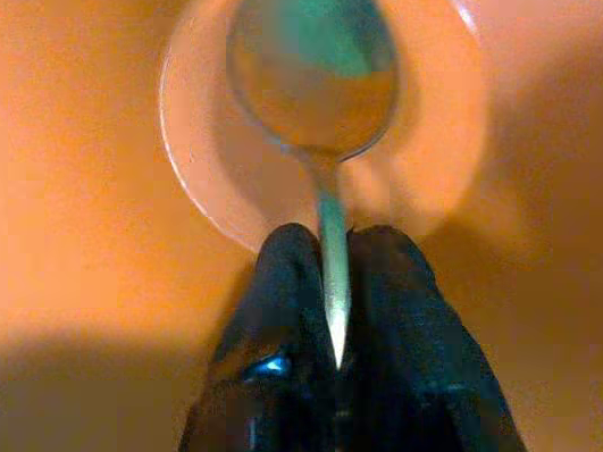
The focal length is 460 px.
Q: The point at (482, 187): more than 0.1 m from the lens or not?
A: Yes.
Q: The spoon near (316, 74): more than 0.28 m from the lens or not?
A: No.
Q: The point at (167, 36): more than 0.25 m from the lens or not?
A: No.
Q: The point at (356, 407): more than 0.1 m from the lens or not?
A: No.
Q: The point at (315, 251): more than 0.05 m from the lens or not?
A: Yes.
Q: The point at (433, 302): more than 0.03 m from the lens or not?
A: Yes.
